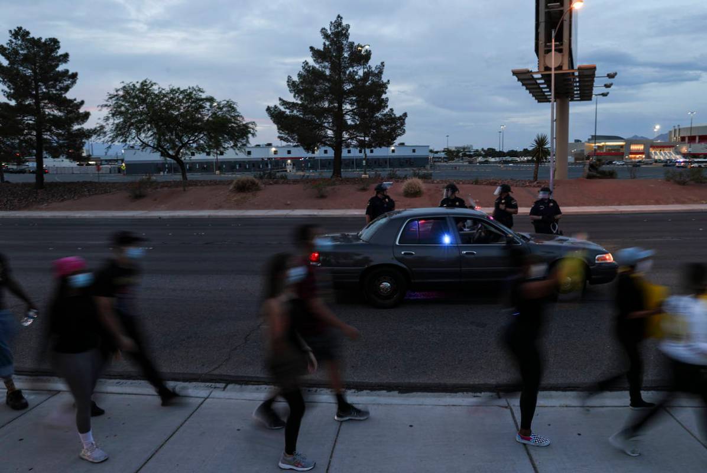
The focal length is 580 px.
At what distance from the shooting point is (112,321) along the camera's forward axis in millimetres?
4645

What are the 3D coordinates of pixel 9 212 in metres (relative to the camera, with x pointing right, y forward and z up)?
(-18.42, 31.09, 1.28)

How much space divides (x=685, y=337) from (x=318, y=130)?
33.3 meters

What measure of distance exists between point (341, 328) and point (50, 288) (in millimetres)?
8421

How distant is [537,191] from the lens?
3159 cm

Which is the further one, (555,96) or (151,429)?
(555,96)

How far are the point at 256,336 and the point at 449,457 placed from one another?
151 inches

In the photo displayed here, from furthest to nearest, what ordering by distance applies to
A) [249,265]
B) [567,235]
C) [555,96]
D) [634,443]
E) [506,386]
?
[555,96]
[567,235]
[249,265]
[506,386]
[634,443]

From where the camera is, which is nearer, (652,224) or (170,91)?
(652,224)

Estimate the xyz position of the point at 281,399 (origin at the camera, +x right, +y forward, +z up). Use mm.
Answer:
(-660, 5301, -1490)

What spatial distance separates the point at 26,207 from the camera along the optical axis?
1297 inches

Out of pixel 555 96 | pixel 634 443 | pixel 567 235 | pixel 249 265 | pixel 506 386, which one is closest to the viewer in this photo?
pixel 634 443

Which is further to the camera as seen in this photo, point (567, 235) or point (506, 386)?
point (567, 235)

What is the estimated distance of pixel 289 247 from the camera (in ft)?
51.7

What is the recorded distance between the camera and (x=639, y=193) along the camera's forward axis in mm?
30062

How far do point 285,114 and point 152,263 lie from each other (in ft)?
77.8

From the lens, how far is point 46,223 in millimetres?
25797

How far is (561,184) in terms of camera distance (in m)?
32.7

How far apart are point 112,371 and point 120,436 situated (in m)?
1.77

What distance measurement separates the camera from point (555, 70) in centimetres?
3127

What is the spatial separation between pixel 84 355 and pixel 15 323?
1.67 metres

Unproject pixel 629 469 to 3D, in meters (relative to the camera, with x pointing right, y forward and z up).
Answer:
(1.94, 4.09, -1.64)

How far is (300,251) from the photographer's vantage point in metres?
4.95
